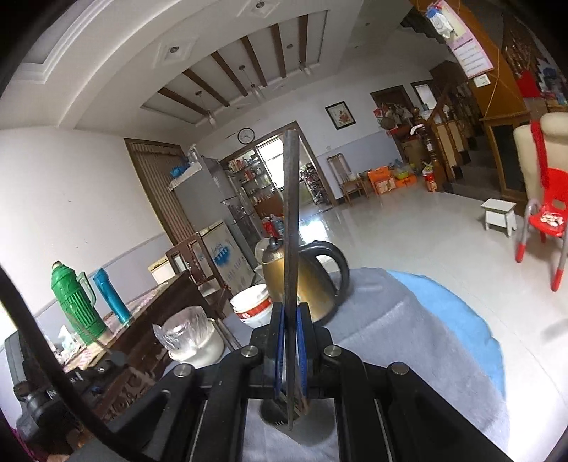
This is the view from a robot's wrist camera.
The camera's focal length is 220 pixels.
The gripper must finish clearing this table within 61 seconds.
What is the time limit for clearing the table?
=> The time limit is 61 seconds.
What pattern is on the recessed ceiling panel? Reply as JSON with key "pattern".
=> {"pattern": "dark parallel beams"}
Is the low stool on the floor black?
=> No, it's white.
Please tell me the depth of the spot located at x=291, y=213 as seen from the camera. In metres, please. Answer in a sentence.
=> From where the picture was taken, the spot located at x=291, y=213 is about 0.10 meters away.
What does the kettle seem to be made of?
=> The kettle's body seems to be made of shiny metal.
